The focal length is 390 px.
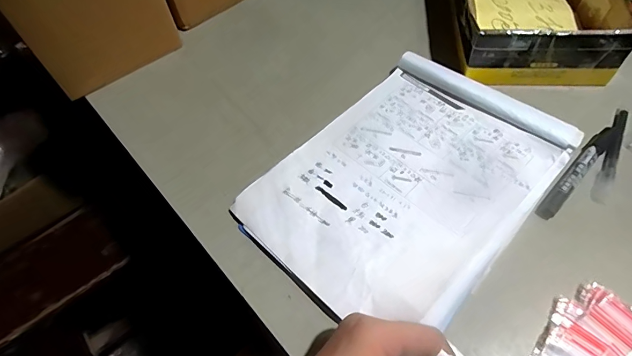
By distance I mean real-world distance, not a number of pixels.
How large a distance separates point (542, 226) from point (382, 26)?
0.350m

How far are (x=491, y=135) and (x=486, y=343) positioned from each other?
8.61 inches

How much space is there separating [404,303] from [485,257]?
0.090m

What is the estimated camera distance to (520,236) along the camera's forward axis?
14.56 inches

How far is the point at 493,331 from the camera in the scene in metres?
0.326

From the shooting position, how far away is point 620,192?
0.390 meters

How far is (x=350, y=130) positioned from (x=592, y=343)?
0.970 feet

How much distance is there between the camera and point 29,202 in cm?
78.4

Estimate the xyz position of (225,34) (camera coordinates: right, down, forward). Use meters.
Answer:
(-0.133, -0.211, 0.575)

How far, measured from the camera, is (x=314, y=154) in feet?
1.426

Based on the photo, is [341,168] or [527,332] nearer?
[527,332]

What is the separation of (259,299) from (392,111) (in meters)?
0.257

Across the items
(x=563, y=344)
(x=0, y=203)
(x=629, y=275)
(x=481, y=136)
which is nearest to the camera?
(x=563, y=344)

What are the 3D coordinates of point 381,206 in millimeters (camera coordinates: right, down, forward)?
(66, 29, 392)

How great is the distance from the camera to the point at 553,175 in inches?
15.52

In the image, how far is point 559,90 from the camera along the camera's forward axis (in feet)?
1.525

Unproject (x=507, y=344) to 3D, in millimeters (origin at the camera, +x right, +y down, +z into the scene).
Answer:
(157, 137, 319)

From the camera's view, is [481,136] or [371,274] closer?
[371,274]

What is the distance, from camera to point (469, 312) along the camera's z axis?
0.334 m

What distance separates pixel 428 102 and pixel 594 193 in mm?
194

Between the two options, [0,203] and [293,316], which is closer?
[293,316]

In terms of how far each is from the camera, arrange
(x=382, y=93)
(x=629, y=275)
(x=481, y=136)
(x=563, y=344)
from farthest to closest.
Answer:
1. (x=382, y=93)
2. (x=481, y=136)
3. (x=629, y=275)
4. (x=563, y=344)

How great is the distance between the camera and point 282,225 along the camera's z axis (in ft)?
1.268
